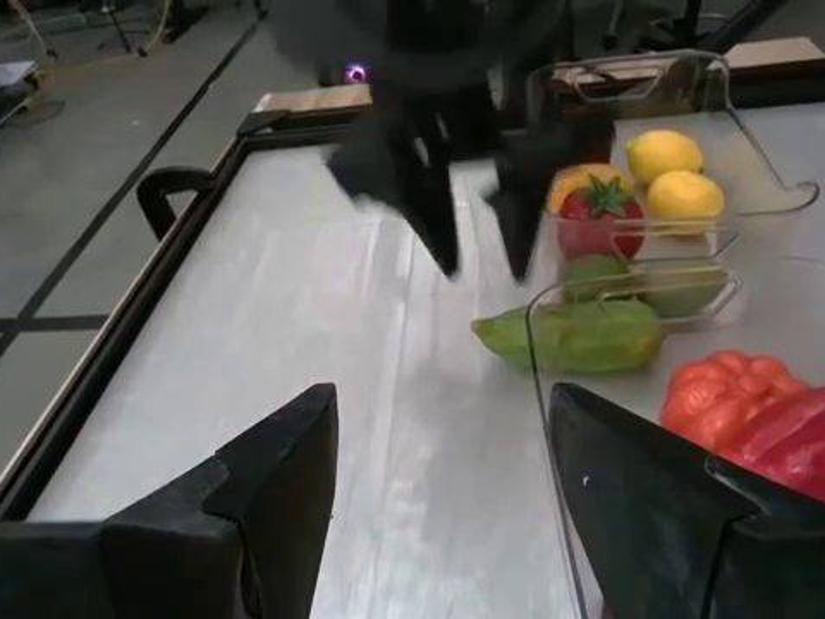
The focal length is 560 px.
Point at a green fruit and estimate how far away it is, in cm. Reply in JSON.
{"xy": [598, 267], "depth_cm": 39.9}
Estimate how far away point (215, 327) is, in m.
0.489
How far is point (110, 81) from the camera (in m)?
3.493
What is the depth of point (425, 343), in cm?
43.7
